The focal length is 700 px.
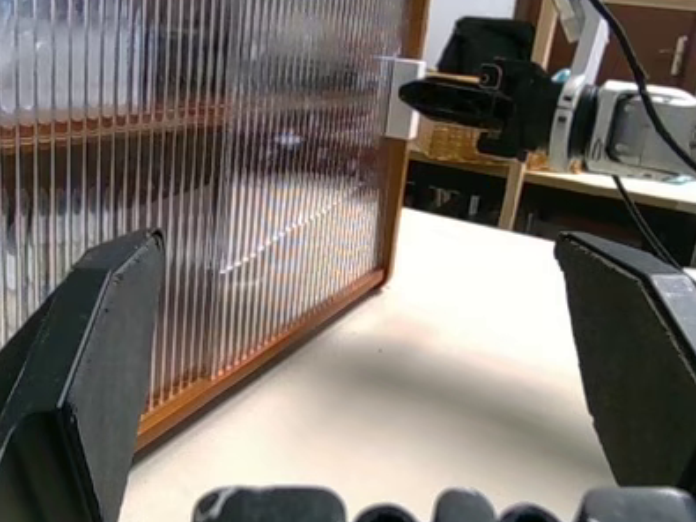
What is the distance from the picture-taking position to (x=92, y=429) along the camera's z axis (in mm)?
74

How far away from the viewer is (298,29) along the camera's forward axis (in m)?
0.39

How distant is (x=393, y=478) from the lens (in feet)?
1.10

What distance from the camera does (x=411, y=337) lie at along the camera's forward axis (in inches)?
19.14

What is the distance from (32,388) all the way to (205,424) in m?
0.30

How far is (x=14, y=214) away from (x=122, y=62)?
0.08 m

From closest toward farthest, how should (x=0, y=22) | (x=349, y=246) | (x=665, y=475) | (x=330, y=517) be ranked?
(x=330, y=517) → (x=665, y=475) → (x=0, y=22) → (x=349, y=246)

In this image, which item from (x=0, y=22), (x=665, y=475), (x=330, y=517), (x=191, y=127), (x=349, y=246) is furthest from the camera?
(x=349, y=246)

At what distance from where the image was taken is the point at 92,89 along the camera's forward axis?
268 mm

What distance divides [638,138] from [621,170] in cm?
2.6

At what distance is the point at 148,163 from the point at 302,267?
171 millimetres

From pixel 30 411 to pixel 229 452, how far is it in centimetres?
28.2

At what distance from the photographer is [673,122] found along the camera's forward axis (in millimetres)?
413

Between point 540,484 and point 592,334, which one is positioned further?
point 540,484

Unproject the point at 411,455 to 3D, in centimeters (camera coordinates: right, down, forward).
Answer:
(3.1, 9.7, 35.3)

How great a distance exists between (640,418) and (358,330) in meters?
0.41

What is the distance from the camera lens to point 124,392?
0.284ft

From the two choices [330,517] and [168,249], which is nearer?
[330,517]

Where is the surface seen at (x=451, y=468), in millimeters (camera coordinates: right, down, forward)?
(51, 102, 348)

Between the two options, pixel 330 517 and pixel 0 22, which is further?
pixel 0 22

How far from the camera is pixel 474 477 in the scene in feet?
1.12

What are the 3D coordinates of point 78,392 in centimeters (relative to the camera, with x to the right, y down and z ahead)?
(-2.7, 1.3, 7.0)

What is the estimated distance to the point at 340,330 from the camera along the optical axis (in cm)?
48.9
